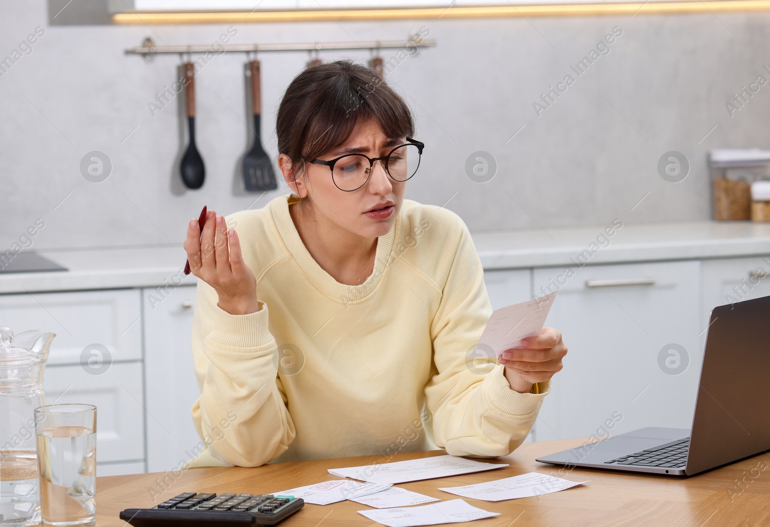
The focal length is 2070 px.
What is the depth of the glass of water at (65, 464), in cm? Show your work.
Endpoints: (65, 404), (65, 525)
True size ~ 18.9 cm
Size in the image = 525 - 404 = 121 px
Distance from the camera = focal length * true size / size in the image = 2070 * 18.9 / 121 = 323.3 cm
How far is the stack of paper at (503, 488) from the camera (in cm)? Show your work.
Endpoints: (440, 488), (584, 482)
True size ~ 28.1 cm
Size in the image = sqrt((584 - 440)**2 + (488 - 482)**2) = 144 px
Distance from the camera = focal length * true size / size in the image = 2070 * 28.1 / 144 = 403.9 cm
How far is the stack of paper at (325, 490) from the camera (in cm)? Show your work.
Endpoints: (274, 495), (391, 484)
True size ~ 22.8 cm
Size in the image = sqrt((391 - 274)**2 + (495 - 484)**2) = 118 px
Distance from the camera = focal length * true size / size in the image = 2070 * 22.8 / 118 = 400.0 cm
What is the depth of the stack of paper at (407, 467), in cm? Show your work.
Endpoints: (329, 472), (507, 464)
True size ~ 37.6 cm
Size in the image = sqrt((507 - 329)**2 + (472 - 464)**2) = 178 px
Distance from the camera = focal length * true size / size in the image = 2070 * 37.6 / 178 = 437.3 cm
